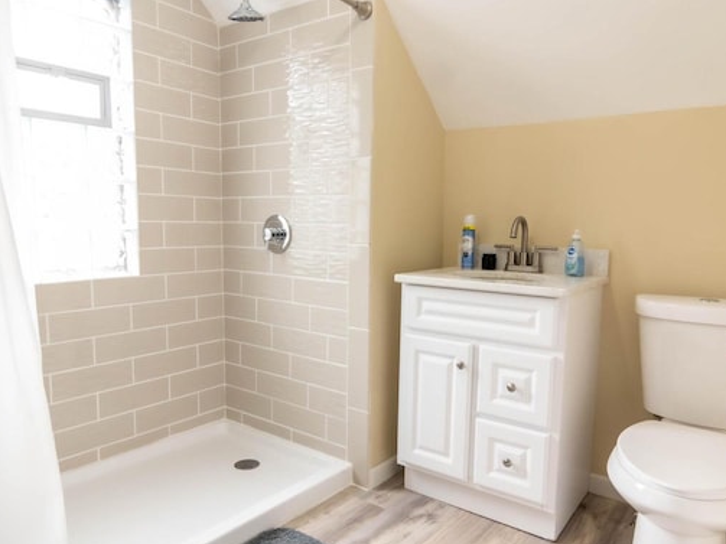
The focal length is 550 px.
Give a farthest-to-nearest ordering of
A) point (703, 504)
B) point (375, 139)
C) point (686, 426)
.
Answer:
point (375, 139) > point (686, 426) > point (703, 504)

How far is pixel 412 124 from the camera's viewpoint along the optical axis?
2.30m

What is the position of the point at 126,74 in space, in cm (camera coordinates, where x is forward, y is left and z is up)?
(224, 97, 81)

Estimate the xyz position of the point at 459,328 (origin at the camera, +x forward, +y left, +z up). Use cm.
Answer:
(199, -35, -21)

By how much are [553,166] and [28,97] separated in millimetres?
2035

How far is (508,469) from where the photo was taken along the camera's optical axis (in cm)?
191

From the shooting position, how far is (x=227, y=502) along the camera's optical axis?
6.77 feet

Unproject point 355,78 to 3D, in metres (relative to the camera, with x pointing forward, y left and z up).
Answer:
(2.11, 0.03, 0.74)

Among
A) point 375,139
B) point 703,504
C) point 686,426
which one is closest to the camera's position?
point 703,504

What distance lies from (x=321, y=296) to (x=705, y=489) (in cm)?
145

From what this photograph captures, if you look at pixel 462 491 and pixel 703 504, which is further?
pixel 462 491

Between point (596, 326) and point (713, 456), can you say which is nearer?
point (713, 456)

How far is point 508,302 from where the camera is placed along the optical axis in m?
1.87

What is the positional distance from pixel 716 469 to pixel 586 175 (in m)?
1.15

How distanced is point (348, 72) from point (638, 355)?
156cm

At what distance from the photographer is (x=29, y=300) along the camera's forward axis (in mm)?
1123

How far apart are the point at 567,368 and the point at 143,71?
6.59 feet

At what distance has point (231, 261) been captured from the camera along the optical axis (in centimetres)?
262

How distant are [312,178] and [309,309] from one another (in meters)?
0.55

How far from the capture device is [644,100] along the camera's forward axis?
2.00 metres

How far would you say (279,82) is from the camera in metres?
2.35

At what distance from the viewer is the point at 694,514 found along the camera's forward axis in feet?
4.58

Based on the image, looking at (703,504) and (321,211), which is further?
(321,211)
